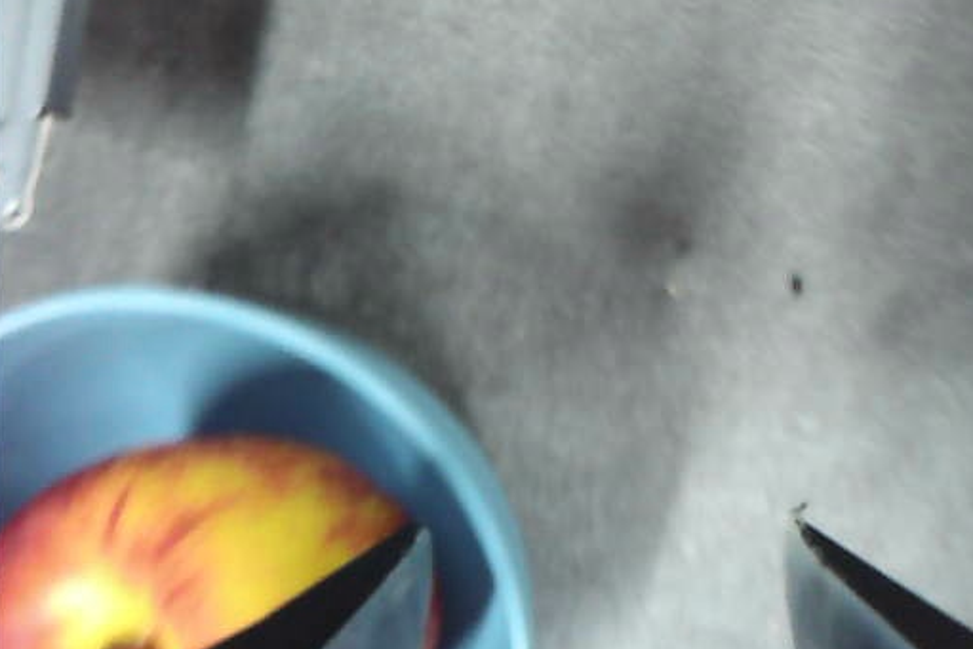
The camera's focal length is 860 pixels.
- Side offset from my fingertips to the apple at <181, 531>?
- 66 mm left.
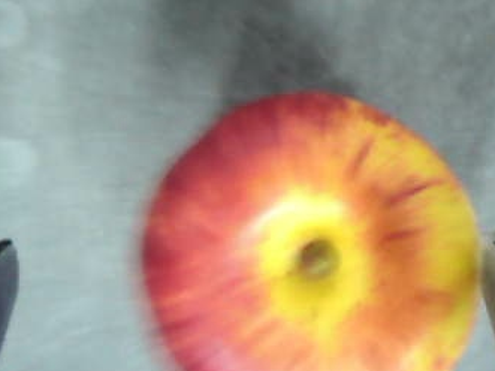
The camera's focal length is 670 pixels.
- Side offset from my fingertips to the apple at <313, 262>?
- 11 mm right.
